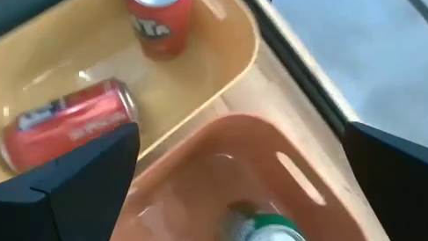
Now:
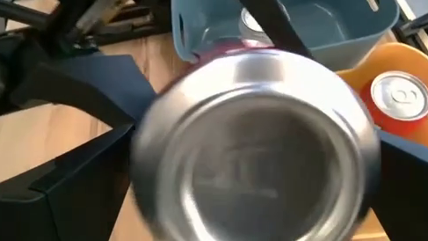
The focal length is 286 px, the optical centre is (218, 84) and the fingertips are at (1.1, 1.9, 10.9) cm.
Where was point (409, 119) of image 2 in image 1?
[170, 2]
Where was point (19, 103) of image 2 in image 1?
out of view
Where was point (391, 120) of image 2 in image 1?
[157, 10]
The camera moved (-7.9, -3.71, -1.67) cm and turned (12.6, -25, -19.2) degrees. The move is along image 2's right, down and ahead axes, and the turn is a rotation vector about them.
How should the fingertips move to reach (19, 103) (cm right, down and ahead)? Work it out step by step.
Same point in image 1: out of view, so can't triangulate
Depth ≈ 12.0 cm
Right of the camera = (x - centre x) * depth / focal length = (19 - 218) * 12.0 / 286 = -8.3 cm
Down from the camera = (y - centre y) * depth / focal length = (103 - 84) * 12.0 / 286 = 0.8 cm
From the fingertips = (right, down, depth) - fingertips = (-8.3, 0.8, 12.0) - (1.1, 1.9, 10.9) = (-9.4, -1.1, 1.1) cm
Would the fingertips close on that exact spot? no
